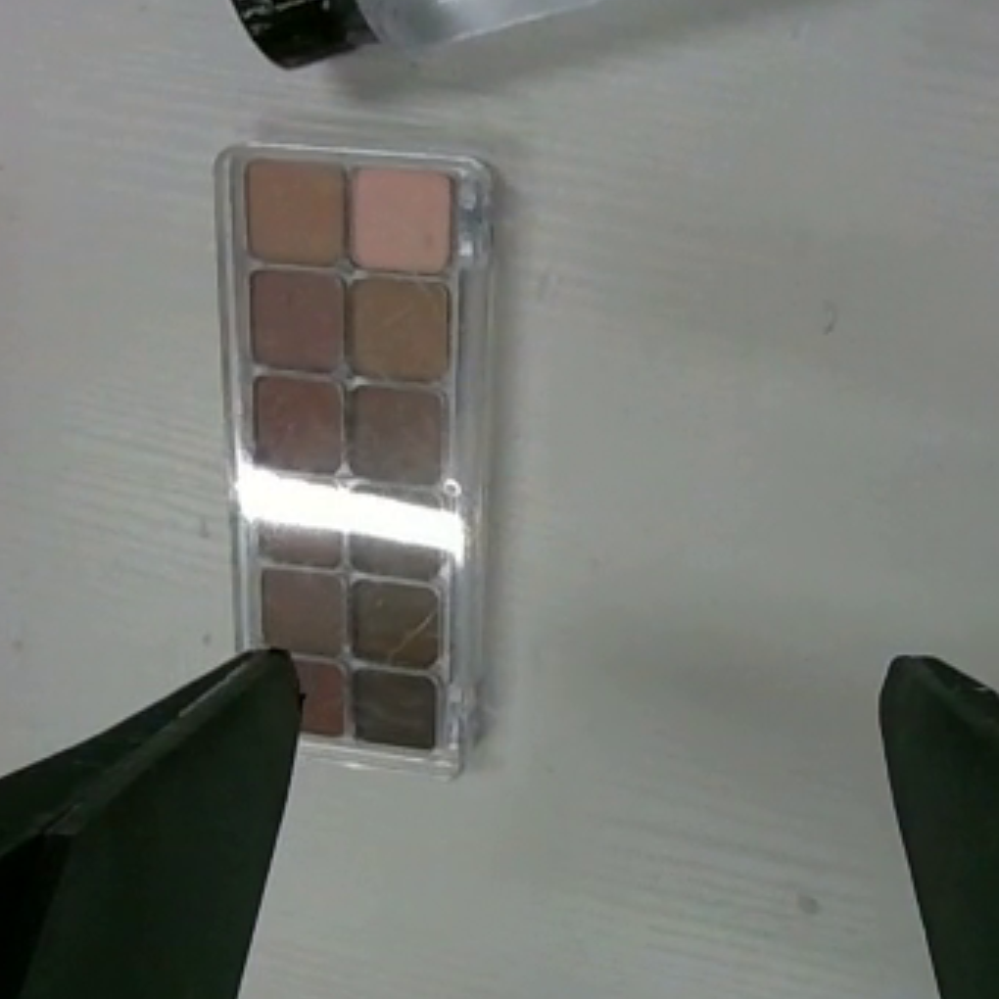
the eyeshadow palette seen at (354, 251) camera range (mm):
221
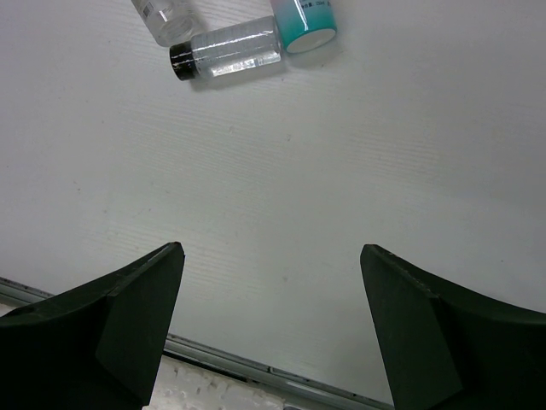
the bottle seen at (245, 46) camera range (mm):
262
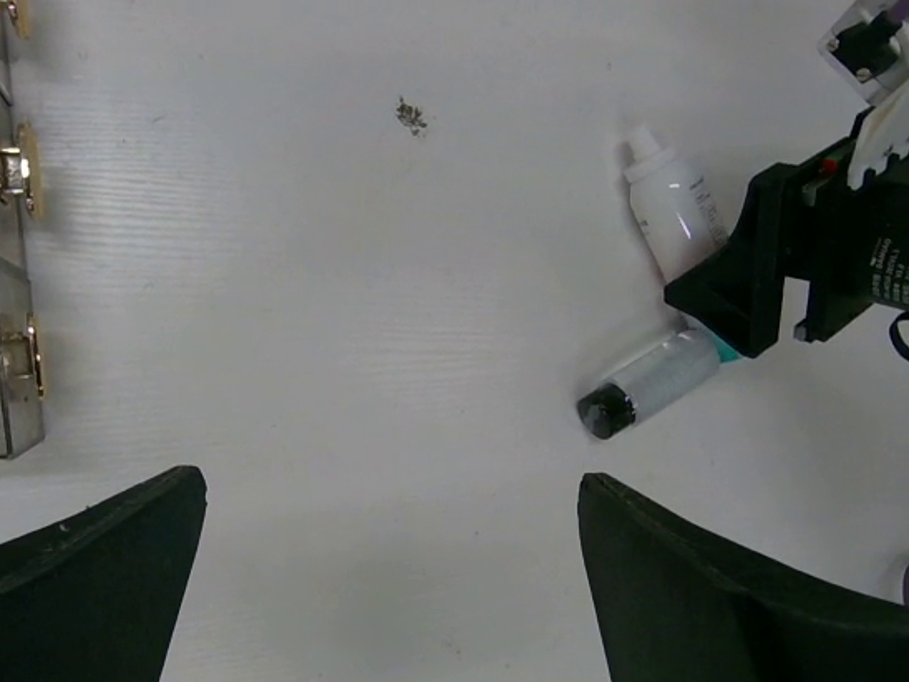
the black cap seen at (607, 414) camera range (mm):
382
